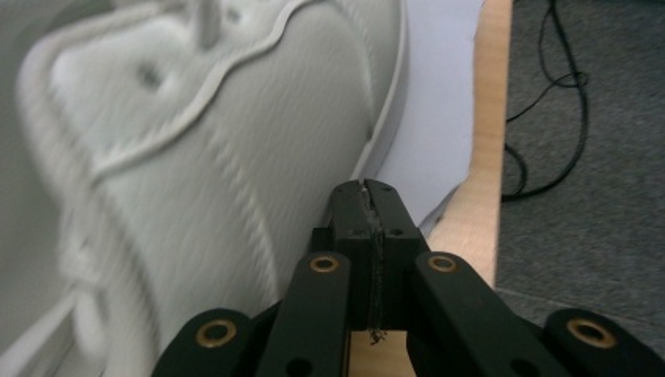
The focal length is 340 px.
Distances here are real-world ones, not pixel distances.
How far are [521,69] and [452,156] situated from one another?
1029 millimetres

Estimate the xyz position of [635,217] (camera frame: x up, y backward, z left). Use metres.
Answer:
(-0.072, -0.820, -0.737)

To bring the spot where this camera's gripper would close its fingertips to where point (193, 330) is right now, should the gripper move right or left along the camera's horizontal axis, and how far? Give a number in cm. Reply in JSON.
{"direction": "left", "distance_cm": 3.1}

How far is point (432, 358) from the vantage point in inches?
2.55

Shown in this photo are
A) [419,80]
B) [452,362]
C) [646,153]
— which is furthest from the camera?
[646,153]

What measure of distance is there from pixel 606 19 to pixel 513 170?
0.600 m

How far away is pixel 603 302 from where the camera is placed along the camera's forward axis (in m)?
0.766

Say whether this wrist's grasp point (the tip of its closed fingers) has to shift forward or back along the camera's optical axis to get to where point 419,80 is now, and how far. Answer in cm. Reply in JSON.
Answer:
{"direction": "forward", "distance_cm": 5.9}

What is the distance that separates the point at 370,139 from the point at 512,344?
0.332ft

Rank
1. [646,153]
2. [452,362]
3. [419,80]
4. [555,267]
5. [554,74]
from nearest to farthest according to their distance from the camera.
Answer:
1. [452,362]
2. [419,80]
3. [555,267]
4. [646,153]
5. [554,74]

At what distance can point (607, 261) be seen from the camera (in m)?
0.793

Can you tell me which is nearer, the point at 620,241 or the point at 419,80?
the point at 419,80

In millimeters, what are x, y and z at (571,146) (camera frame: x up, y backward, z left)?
(109, -896, -635)

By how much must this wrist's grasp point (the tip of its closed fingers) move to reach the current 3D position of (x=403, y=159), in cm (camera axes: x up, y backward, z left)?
(2.0, -4.5, -2.4)

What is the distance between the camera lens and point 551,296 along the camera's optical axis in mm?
780

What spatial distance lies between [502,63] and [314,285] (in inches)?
7.33

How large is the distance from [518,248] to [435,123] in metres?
0.794

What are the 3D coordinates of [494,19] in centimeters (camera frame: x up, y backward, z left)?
(10.0, -20.1, -9.7)

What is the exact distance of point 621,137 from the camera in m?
0.891

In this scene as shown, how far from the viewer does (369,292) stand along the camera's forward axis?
0.259 feet

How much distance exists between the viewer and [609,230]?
2.676ft

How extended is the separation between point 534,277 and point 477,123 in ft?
2.540

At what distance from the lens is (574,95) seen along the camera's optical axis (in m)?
0.948

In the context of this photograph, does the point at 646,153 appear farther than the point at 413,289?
Yes

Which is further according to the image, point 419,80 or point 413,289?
point 419,80

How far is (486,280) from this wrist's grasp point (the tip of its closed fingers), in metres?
0.083

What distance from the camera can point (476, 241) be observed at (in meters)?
0.161
